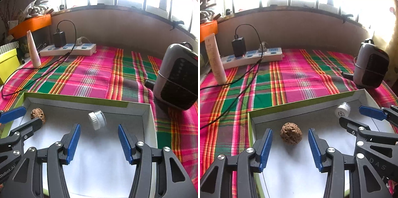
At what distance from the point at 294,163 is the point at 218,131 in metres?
0.144

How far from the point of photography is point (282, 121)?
0.162m

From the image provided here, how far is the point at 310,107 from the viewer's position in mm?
172

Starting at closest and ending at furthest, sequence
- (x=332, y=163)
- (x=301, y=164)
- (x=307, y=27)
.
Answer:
1. (x=332, y=163)
2. (x=301, y=164)
3. (x=307, y=27)

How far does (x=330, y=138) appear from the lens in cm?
14.8

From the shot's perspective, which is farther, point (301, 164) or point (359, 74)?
point (359, 74)

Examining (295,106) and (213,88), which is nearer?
(295,106)

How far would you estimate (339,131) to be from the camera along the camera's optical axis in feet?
0.520

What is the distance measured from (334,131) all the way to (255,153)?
132mm

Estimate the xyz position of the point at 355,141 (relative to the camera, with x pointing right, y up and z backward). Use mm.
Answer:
(101, -73, -146)

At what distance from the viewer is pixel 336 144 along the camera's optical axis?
0.142 metres

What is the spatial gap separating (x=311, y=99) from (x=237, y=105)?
0.477 feet

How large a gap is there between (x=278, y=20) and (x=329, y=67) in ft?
1.082

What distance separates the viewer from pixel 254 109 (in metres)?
0.174

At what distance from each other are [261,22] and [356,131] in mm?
531

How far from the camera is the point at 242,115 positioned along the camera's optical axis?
0.531ft

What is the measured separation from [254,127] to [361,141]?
0.147 m

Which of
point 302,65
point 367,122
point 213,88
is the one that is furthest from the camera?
point 302,65

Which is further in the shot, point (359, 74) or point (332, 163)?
point (359, 74)

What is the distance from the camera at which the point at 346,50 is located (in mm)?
528

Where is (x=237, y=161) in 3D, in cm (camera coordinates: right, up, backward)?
(-4.6, -4.8, -5.6)

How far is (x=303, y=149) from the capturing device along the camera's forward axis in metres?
0.133

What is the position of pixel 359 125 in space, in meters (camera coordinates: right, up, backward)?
(0.080, -0.034, -0.112)
